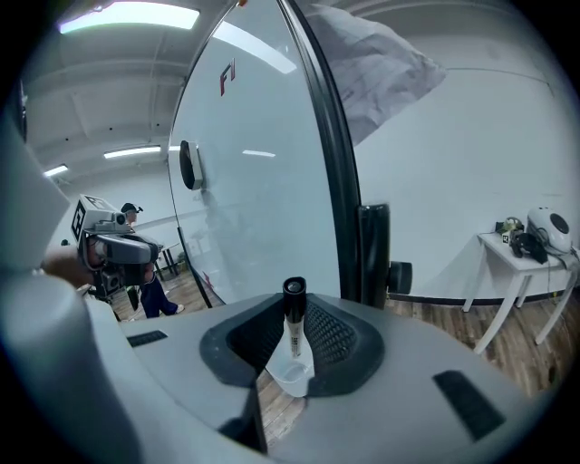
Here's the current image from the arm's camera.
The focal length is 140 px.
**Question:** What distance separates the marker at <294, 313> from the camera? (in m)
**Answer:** approximately 0.100 m

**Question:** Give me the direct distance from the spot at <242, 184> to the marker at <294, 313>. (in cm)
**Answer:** approximately 16.8 cm

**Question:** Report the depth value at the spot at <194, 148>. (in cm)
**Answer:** approximately 25.5 cm

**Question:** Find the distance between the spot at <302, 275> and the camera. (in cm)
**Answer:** approximately 15.2 cm

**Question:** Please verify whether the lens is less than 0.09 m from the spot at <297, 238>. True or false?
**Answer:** false

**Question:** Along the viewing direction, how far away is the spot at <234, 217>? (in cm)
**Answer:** approximately 21.8 cm

